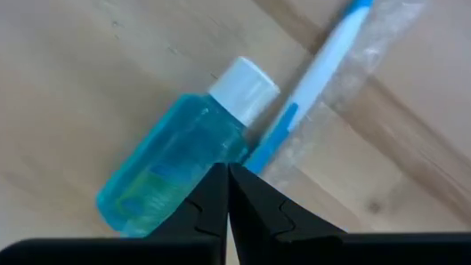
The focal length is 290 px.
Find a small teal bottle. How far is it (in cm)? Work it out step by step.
Pixel: (194, 140)
Edge pixels: (113, 227), (266, 74)
Apparent size = √((266 - 113)² + (227 - 74)²) = 216 px
Physical size ≈ 9.6 cm
Depth = focal length × physical size / apparent size = 290 × 9.6 / 216 = 12.9 cm
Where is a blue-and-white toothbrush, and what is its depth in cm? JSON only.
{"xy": [333, 52], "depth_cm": 12.6}
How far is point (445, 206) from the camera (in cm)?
14.9
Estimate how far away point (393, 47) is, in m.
0.130
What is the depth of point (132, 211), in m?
0.129
